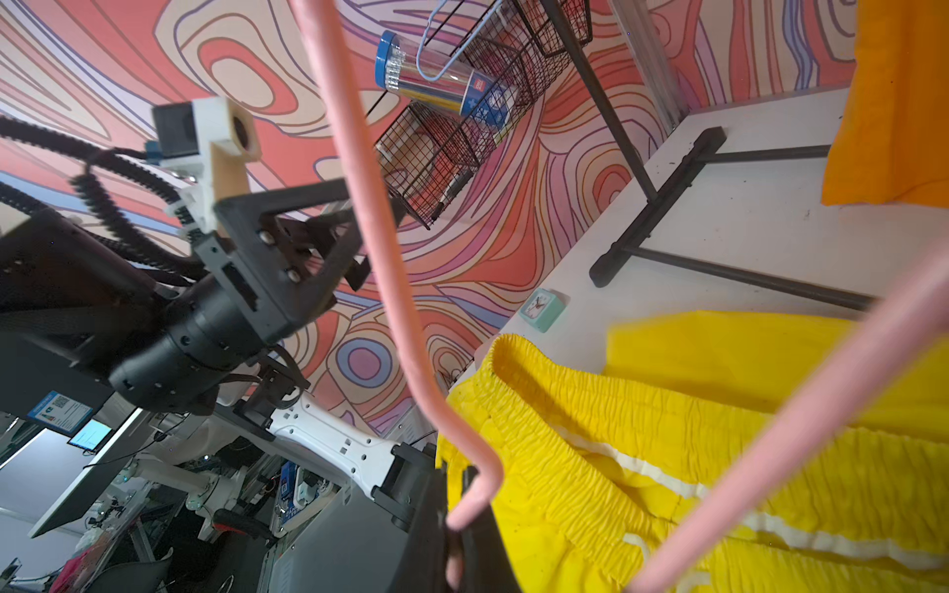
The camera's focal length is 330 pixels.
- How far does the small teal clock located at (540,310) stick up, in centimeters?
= 2.4
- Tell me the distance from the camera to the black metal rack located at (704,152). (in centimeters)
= 54.9
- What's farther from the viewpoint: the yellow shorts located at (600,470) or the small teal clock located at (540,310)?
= small teal clock
